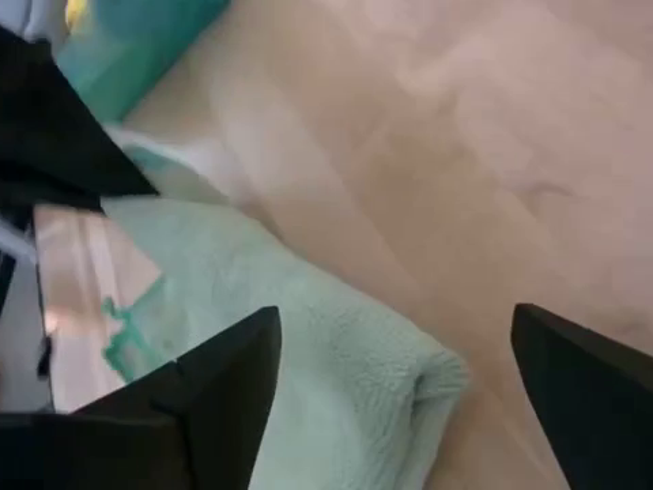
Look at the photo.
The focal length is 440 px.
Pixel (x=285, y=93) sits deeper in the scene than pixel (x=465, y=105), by 8.4 cm.
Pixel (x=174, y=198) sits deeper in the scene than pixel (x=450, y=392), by 7.1 cm.
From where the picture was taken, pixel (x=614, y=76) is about 12.2 cm away.
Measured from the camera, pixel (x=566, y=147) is 13.0 cm away.
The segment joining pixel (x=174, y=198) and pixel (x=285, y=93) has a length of 8.2 cm.
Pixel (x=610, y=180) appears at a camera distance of 12.0 cm.
